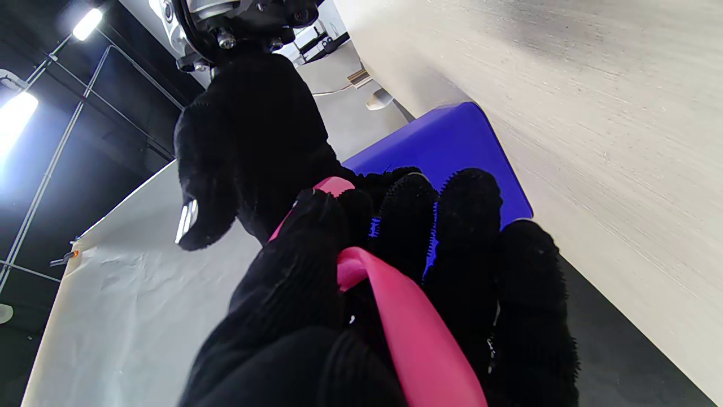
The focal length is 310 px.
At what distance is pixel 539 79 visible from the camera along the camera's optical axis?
25.5 centimetres

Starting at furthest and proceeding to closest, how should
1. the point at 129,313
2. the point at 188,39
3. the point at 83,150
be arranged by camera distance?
the point at 83,150, the point at 129,313, the point at 188,39

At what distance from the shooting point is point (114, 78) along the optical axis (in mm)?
4437

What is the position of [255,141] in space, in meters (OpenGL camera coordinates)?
(-0.055, 0.040, -0.175)

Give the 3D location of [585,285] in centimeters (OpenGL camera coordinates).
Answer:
(34.0, -10.9, -44.9)

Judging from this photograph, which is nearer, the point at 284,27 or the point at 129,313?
the point at 284,27

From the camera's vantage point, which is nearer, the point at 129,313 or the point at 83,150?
the point at 129,313

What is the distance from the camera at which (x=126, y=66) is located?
4774 mm

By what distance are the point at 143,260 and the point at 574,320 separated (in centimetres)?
103.1

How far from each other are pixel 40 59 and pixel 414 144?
15.264ft

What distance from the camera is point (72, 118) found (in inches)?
131.93

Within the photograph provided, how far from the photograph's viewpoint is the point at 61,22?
11.948 feet

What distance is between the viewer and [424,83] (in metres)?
0.509

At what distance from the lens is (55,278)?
92.13 inches

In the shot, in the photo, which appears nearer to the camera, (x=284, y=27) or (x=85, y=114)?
(x=284, y=27)

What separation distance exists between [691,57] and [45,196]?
12.294 ft

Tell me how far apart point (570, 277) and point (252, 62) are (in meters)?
0.513

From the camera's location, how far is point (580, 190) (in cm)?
29.1

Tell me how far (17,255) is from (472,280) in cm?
321.9

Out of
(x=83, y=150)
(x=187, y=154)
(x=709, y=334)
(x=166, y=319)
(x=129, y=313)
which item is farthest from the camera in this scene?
(x=83, y=150)

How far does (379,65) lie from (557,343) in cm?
72.4

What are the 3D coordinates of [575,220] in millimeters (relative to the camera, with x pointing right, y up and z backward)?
(241, -10, -333)

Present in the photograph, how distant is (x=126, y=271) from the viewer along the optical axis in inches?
34.99
